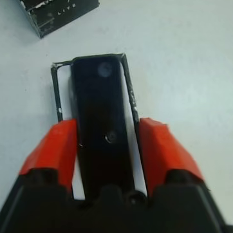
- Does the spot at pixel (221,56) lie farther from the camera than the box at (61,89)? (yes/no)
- Yes
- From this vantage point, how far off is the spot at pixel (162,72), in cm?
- Approx. 15.6 cm
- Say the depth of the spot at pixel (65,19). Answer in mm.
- Approx. 155 mm
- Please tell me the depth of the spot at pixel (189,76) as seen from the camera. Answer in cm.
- Approx. 15.7 cm
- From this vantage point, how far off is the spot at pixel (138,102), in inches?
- Approx. 5.8 in
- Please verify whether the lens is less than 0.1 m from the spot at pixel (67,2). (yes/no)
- No
